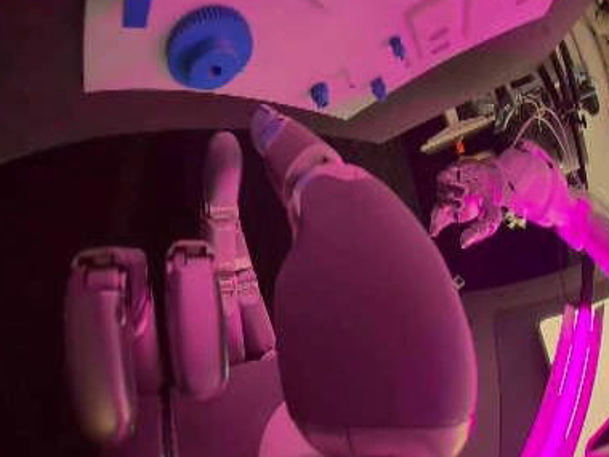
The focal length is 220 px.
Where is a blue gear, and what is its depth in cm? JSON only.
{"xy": [207, 48], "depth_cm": 11.2}
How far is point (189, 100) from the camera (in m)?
0.187
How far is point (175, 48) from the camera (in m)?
0.109
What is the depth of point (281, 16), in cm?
12.8
